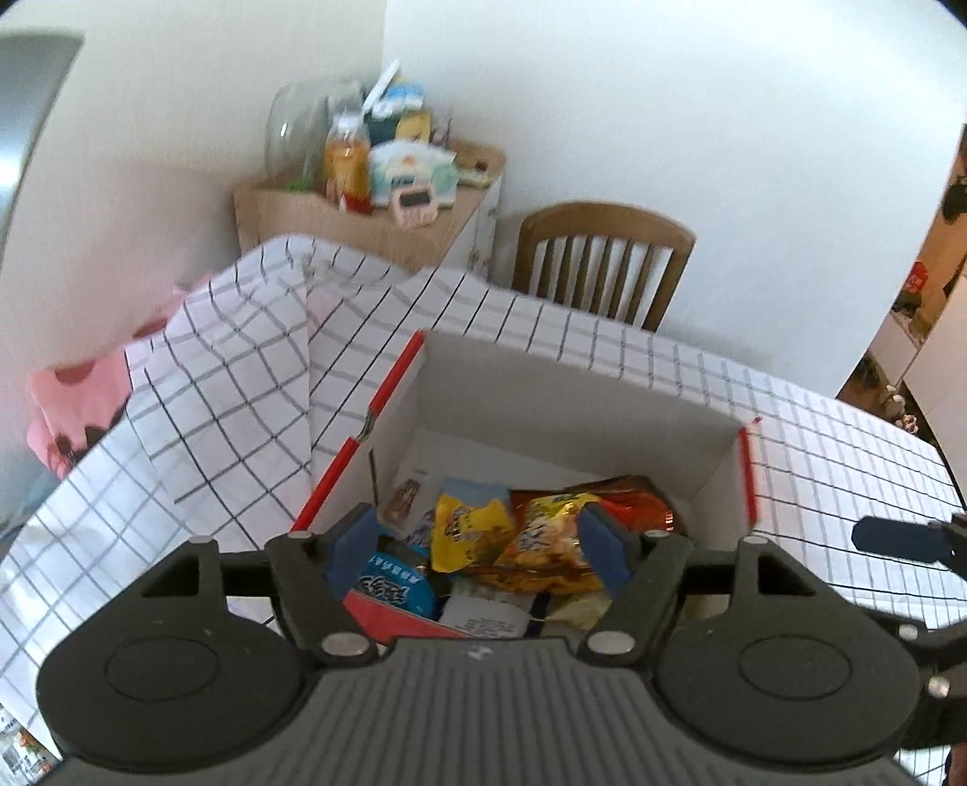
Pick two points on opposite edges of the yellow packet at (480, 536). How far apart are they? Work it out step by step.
Physical size ≈ 5.2 cm
Opposite edges: (433, 532), (509, 540)
Size in the image = √((509 − 433)² + (540 − 532)²) = 76 px
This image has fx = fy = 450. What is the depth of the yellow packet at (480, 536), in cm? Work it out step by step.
Distance = focal length × physical size / size in the image = 450 × 5.2 / 76 = 30.8 cm
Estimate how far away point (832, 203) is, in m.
0.835
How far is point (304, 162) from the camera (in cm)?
56.5
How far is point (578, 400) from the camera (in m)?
0.355
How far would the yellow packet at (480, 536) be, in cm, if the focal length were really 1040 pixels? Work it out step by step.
Distance = focal length × physical size / size in the image = 1040 × 5.2 / 76 = 71.2 cm
